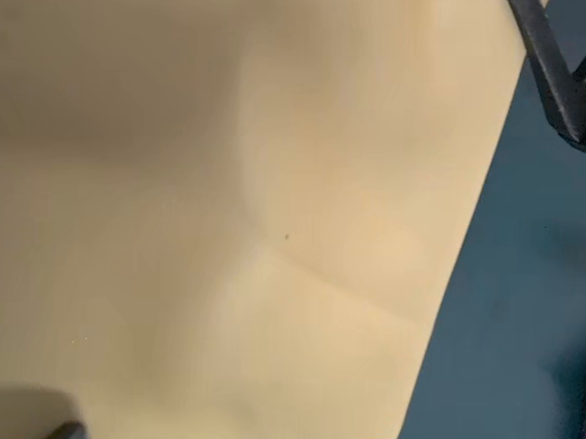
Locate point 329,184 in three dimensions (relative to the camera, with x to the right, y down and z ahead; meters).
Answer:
(0.010, -0.009, 0.146)

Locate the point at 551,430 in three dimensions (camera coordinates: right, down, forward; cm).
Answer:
(17.1, 12.8, 37.1)

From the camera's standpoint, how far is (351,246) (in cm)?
15.8

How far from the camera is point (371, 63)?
141 mm

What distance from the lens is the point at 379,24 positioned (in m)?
0.138

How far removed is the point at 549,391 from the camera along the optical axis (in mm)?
349

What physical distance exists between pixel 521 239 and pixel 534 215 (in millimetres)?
14

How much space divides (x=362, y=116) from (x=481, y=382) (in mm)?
181

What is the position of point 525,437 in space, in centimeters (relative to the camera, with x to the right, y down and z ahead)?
(14.1, 12.1, 34.2)

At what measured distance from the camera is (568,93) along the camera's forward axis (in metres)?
0.194

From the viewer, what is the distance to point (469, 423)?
0.919 ft

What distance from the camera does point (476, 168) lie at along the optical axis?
7.60 inches

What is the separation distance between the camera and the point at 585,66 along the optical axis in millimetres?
197

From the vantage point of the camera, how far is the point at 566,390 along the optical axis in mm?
375
